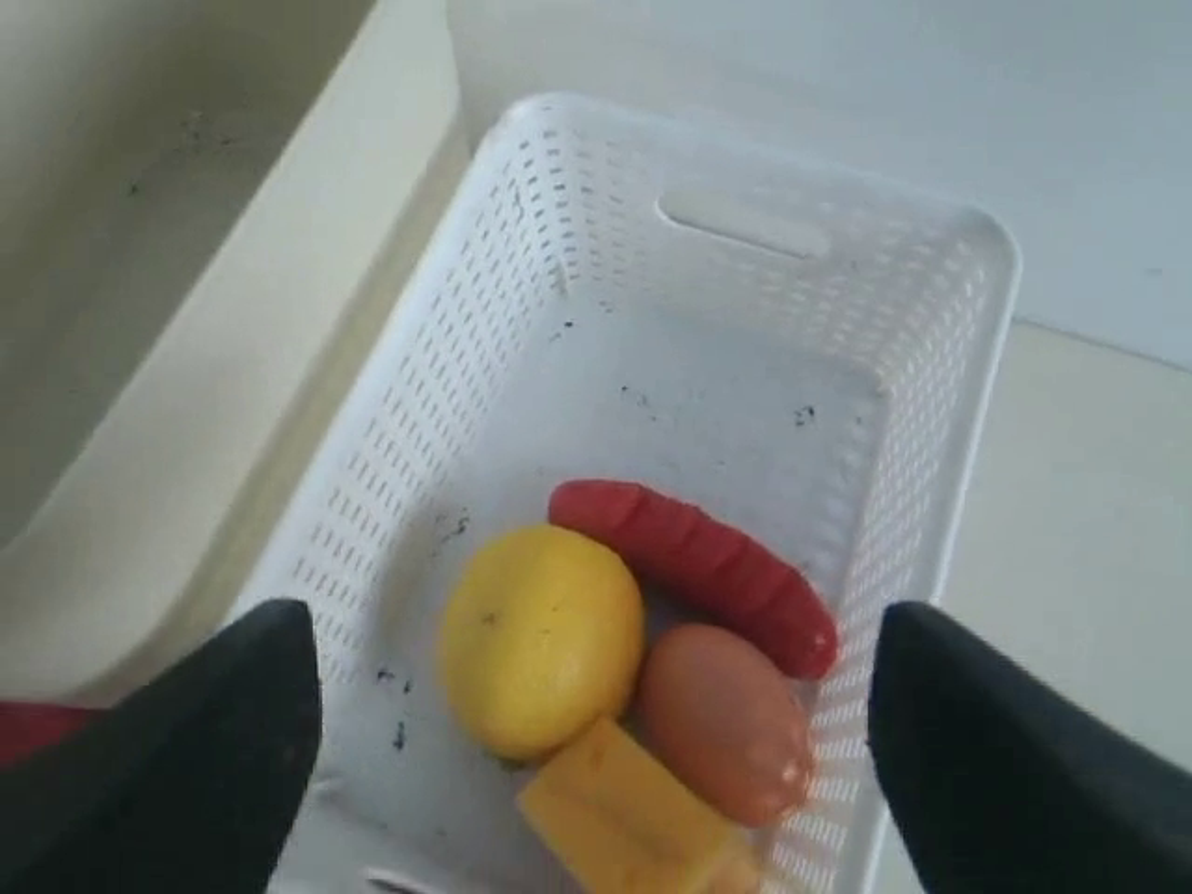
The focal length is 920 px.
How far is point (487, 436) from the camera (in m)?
0.31
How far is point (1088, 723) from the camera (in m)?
0.09
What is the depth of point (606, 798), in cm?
21.8
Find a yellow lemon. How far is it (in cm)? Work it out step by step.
Location: (541, 647)
Endpoints: (444, 687), (636, 584)
Apparent size = √((636 − 444)² + (687 − 584)²) = 218 px
Actual size ≈ 5.8 cm
Distance from the camera = focal length × actual size / apparent size = 920 × 5.8 / 218 = 24.5 cm
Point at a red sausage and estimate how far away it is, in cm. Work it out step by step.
Location: (714, 567)
Endpoints: (575, 481), (836, 650)
Apparent size = √((836 − 575)² + (650 − 481)²) = 311 px
Actual size ≈ 9.0 cm
Distance from the camera = focal length × actual size / apparent size = 920 × 9.0 / 311 = 26.6 cm
